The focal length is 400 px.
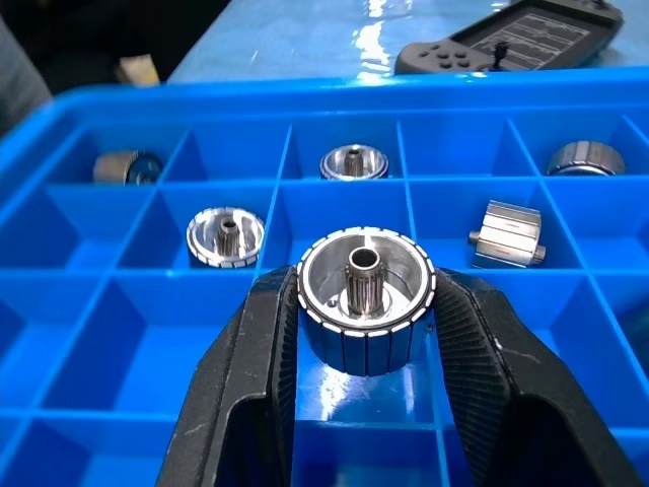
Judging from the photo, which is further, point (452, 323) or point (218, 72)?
point (218, 72)

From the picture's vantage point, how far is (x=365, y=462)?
118 mm

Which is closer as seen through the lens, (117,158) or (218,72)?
(117,158)

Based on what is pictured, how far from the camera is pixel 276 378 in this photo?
6.2 centimetres

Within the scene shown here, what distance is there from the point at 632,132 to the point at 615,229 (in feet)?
0.17

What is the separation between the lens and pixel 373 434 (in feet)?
0.34

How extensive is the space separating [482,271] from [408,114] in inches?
3.75

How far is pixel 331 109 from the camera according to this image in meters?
0.20

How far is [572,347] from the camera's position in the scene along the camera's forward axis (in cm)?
13.5

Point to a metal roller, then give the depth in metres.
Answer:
(365,300), 0.092 metres

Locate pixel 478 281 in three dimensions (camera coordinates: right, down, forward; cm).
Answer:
(3.3, 0.8, 8.5)

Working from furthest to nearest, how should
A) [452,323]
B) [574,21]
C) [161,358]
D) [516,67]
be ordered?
1. [574,21]
2. [516,67]
3. [161,358]
4. [452,323]

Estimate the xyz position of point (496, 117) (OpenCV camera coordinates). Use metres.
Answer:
(0.084, -0.060, 0.191)

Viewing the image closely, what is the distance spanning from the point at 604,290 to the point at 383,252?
86mm

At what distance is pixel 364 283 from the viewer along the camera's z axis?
0.298 feet

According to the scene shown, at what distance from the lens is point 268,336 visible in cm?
6.8

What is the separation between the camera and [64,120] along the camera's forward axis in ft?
0.66
